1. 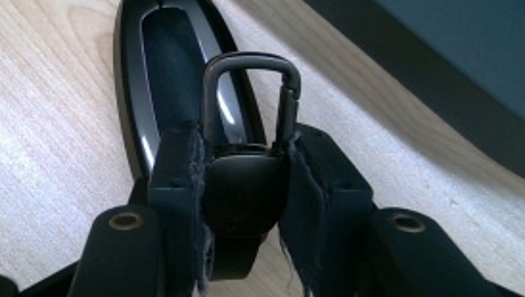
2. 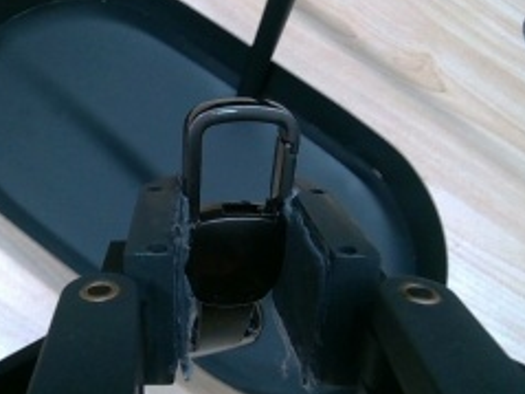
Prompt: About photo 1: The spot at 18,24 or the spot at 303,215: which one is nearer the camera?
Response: The nearer one is the spot at 303,215.

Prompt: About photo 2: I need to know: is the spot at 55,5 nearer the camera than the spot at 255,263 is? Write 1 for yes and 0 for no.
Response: 0

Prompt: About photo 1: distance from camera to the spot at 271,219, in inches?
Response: That's 3.8 inches.

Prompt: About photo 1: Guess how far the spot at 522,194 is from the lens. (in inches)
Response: 5.7 inches or so.

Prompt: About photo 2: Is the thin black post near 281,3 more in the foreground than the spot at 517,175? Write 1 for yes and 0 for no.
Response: 1

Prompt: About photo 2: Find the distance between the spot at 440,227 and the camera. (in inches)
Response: Its depth is about 10.3 inches.

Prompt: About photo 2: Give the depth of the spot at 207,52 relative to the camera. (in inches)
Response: Close to 11.4 inches.

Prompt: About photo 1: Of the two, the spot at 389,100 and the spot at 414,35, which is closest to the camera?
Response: Closer: the spot at 414,35

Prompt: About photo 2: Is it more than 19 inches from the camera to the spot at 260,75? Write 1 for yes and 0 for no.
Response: 0

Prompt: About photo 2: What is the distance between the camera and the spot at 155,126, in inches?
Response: Around 10.8 inches.

